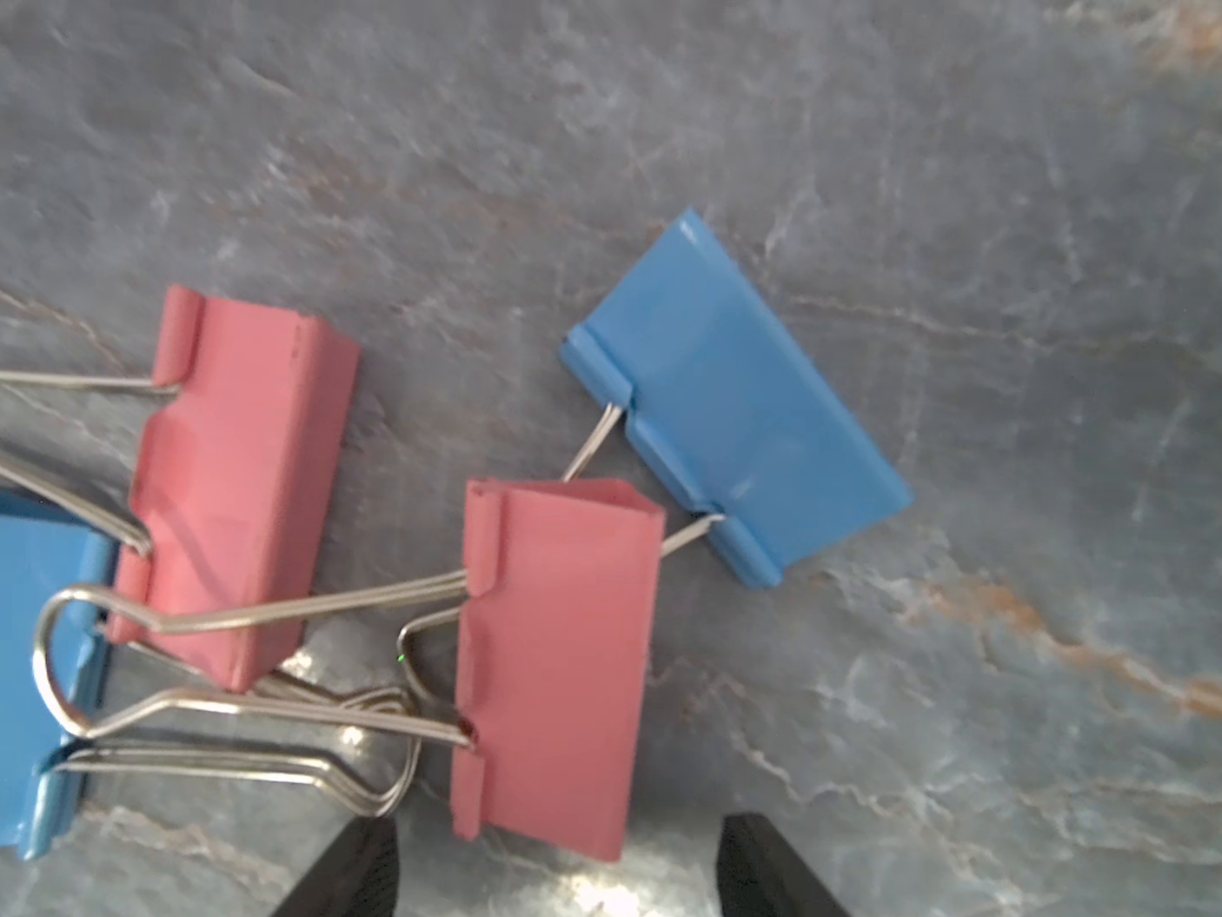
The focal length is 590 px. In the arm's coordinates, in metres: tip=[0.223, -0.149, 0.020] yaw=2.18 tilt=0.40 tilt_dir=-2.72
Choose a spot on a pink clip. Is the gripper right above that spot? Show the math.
Pink clip: at (561, 541)
Where the gripper would land: (541, 806)
Error right in the picture ≈ 0.002 m
Error up in the picture ≈ 0.048 m
Picture right, in the arm's axes = (cos(yaw), sin(yaw)) = (cos(2.18), sin(2.18)) = (-0.572, 0.820)
Picture up, in the arm's axes = (-sin(yaw), cos(yaw)) = (-0.820, -0.572)
Move = error right × picture right + error up × picture up = 0.002 × (-0.572, 0.820) + 0.048 × (-0.820, -0.572) = (-0.041, -0.026) m
New position = tip + move = (0.223, -0.149) + (-0.041, -0.026) = (0.182, -0.175) m
Length of the move = √((-0.041)² + (-0.026)²) = 0.049 m
Lined up (within 0.02 m)? 0.049 ≥ 0.02, so no
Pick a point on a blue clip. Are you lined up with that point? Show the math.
Blue clip: at (746, 432)
Where the gripper would land: (541, 806)
Error right in the picture ≈ 0.031 m
Error up in the picture ≈ 0.062 m
Picture right, in the arm's axes = (cos(yaw), sin(yaw)) = (cos(2.18), sin(2.18)) = (-0.572, 0.820)
Picture up, in the arm's axes = (-sin(yaw), cos(yaw)) = (-0.820, -0.572)
Move = error right × picture right + error up × picture up = 0.031 × (-0.572, 0.820) + 0.062 × (-0.820, -0.572) = (-0.069, -0.010) m
New position = tip + move = (0.223, -0.149) + (-0.069, -0.010) = (0.154, -0.159) m
Length of the move = √((-0.069)² + (-0.010)²) = 0.070 m
Lined up (within 0.02 m)? 0.070 ≥ 0.02, so no
